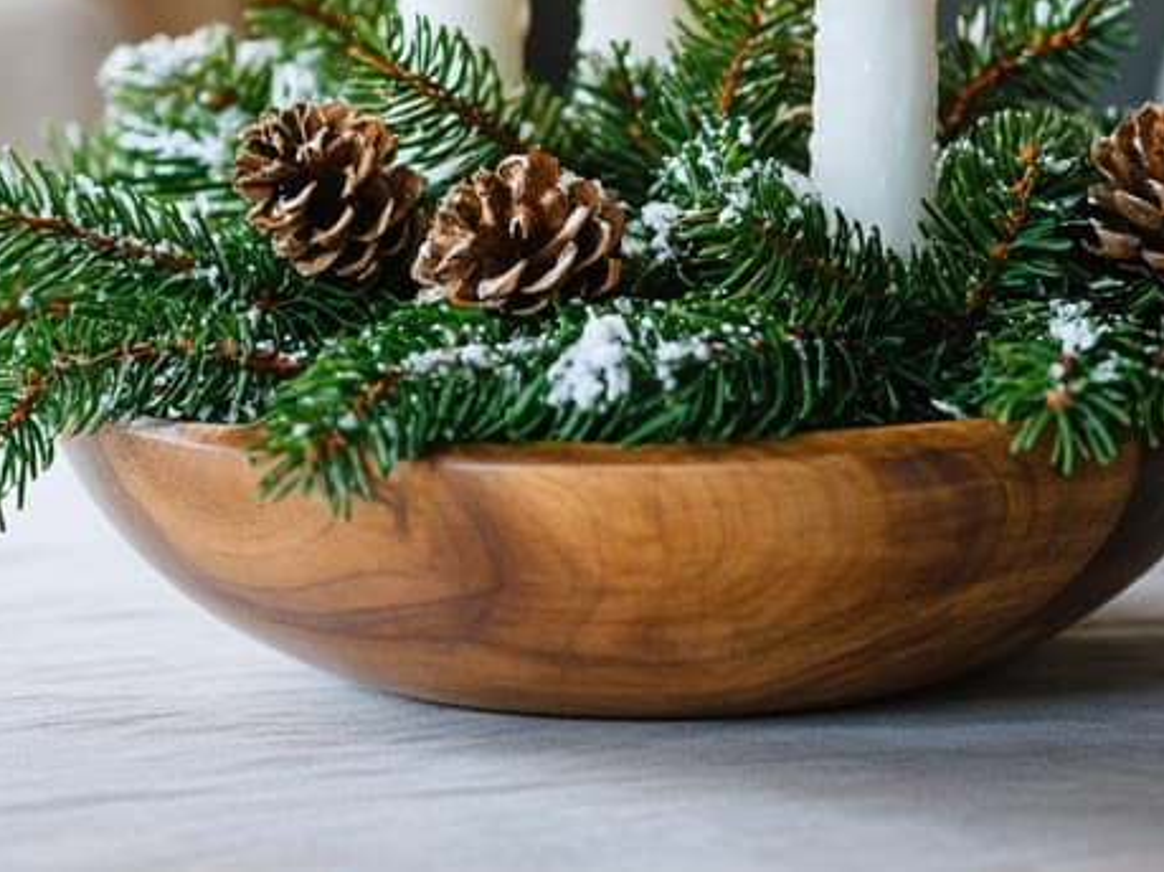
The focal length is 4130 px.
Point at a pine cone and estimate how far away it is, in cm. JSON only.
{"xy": [523, 239], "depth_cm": 121.8}
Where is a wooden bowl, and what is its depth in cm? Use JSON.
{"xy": [653, 564], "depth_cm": 116.5}
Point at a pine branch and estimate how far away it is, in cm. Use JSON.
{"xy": [82, 404], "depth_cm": 122.7}
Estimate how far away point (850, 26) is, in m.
1.24
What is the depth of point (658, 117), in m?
1.32
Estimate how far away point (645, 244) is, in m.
1.27
